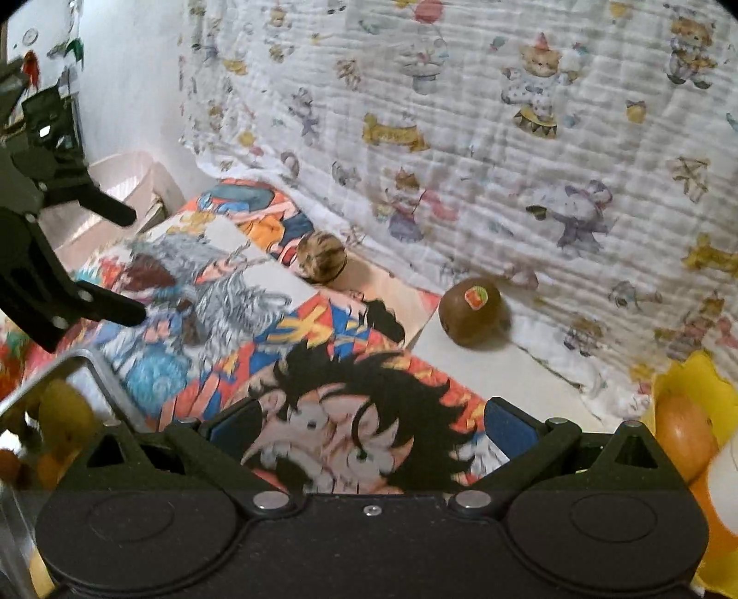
Now determine: the pale bin @ column 129, row 180 or the coloured sticker @ column 477, row 296, which is farther from the camera? Answer in a sentence.
The pale bin is farther.

Range to the patterned white cloth @ column 461, row 138? Tell me briefly.
Estimated at 25.9 cm.

how far between the metal-rimmed basket @ column 87, row 363 and the pale bin @ column 129, row 180
Tell me briefly.
Looks like 99.0 cm.

Depth of the mottled brown round fruit @ column 321, row 263 from the viewer? Tell me briefly.
33.9 cm or so.

What distance separates the metal-rimmed basket @ column 87, row 363 from the camera? Answer in a sentence.
The depth is 24.1 cm.

Which of pixel column 515, row 391 and pixel column 480, row 64 is at the greater distance from the camera? Answer in a sentence.
Pixel column 515, row 391 is the farther one.

